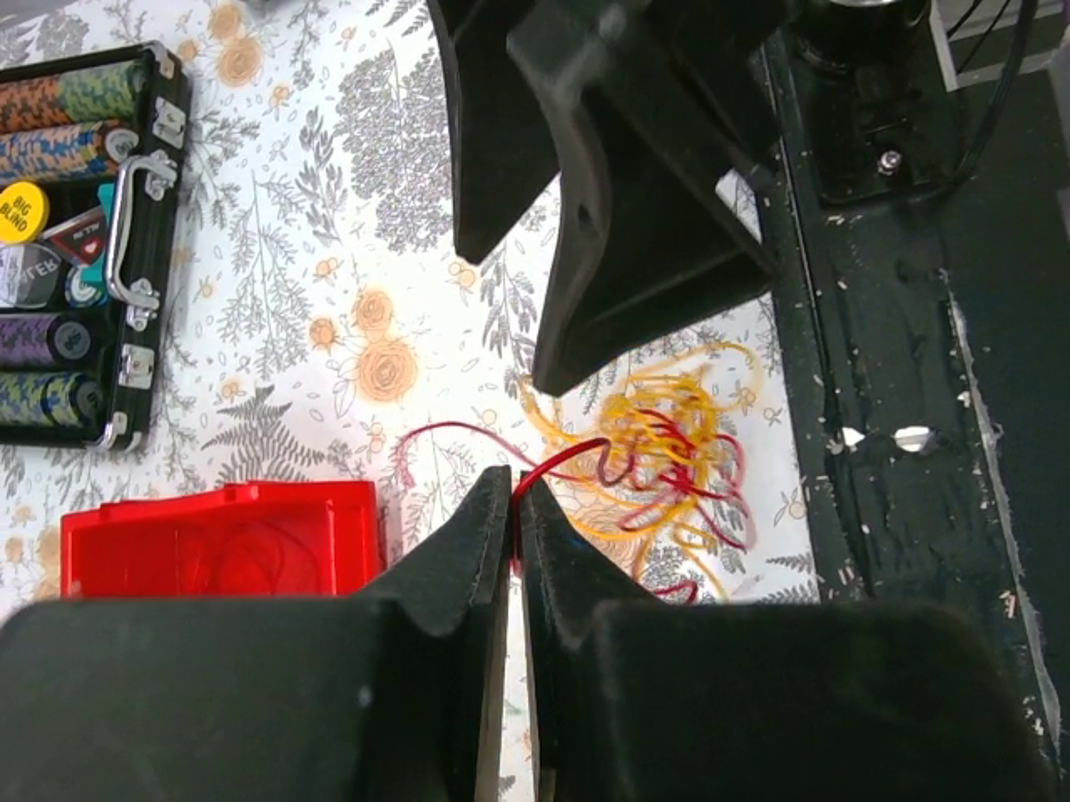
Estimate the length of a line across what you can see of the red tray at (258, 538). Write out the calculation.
Real size ~ 18.5 cm
Opposite edges: (61, 542), (377, 537)
Apparent size = sqrt((377 - 61)**2 + (542 - 537)**2) = 316 px
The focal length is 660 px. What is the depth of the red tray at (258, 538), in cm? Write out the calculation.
Depth = focal length * real size / apparent size = 660 * 18.5 / 316 = 38.6 cm
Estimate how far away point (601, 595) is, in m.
0.08
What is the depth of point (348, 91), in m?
0.46
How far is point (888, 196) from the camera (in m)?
0.34
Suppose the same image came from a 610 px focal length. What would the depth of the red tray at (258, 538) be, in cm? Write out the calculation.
Depth = focal length * real size / apparent size = 610 * 18.5 / 316 = 35.7 cm
